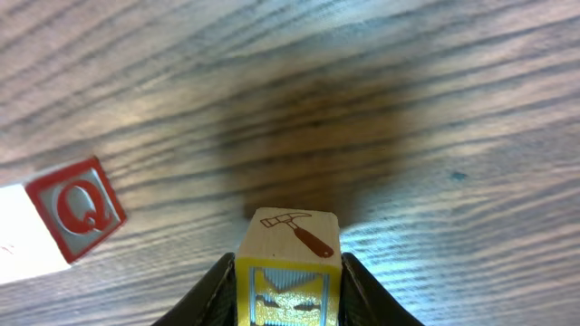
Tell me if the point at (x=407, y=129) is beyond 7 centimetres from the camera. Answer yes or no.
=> yes
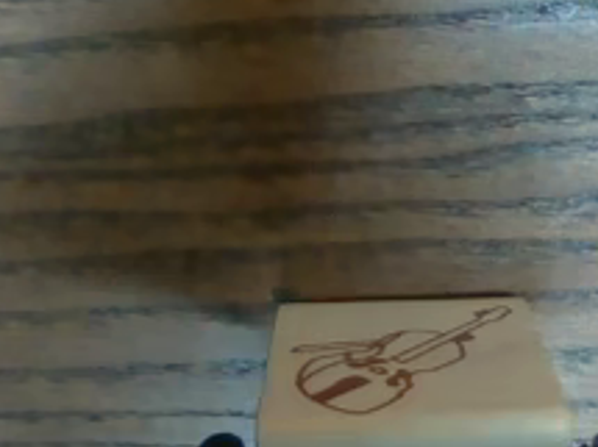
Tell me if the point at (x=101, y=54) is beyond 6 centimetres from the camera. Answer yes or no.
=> yes
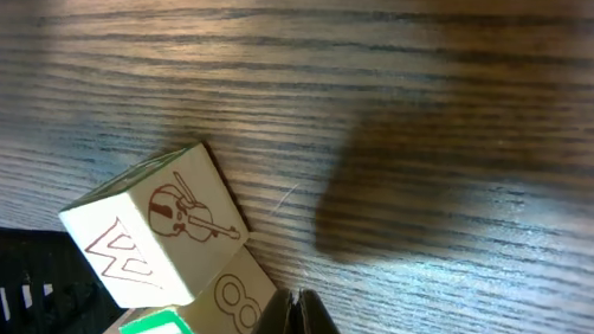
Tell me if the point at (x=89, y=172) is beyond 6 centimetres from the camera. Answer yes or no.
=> yes
